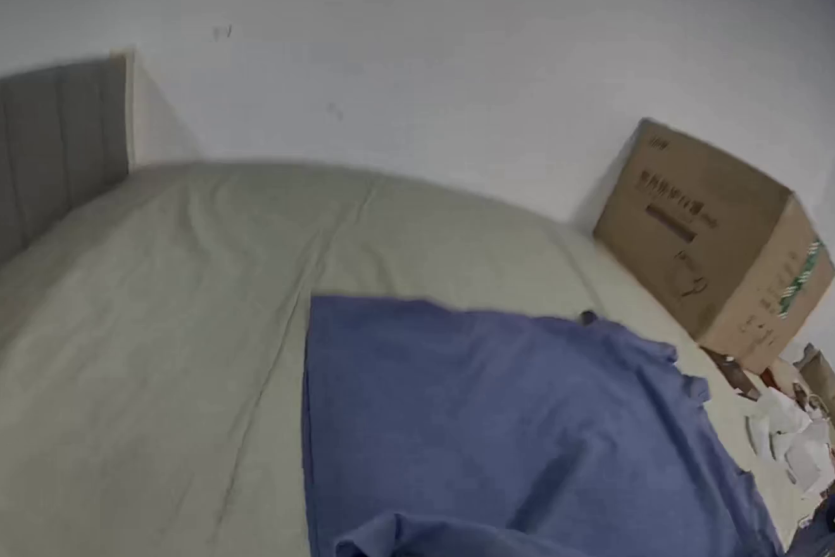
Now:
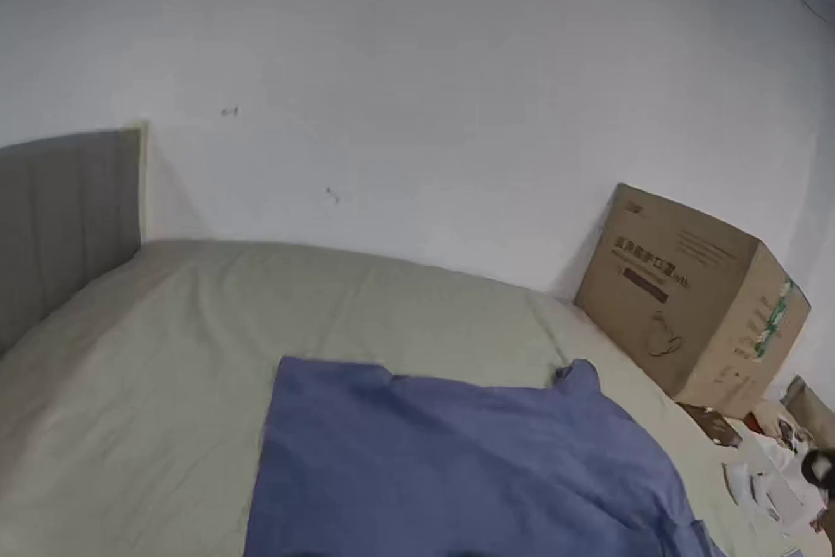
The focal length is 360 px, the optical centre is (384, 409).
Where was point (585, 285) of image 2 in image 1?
[605, 216]
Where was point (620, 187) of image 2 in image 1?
[644, 122]
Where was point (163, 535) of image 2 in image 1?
[132, 467]
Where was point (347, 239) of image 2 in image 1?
[352, 157]
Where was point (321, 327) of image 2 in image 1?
[322, 238]
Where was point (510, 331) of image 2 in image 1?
[529, 254]
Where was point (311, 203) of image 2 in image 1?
[313, 119]
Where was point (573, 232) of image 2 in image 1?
[595, 162]
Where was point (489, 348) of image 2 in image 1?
[508, 267]
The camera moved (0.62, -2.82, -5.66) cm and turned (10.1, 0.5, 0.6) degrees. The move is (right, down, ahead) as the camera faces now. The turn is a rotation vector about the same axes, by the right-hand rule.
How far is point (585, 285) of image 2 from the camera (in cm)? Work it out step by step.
Same point in image 1: (605, 216)
Lens distortion: too large to triangulate
Depth ≈ 115.3 cm
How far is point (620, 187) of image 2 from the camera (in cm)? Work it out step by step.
Same point in image 1: (644, 122)
Lens distortion: too large to triangulate
Depth ≈ 92.8 cm
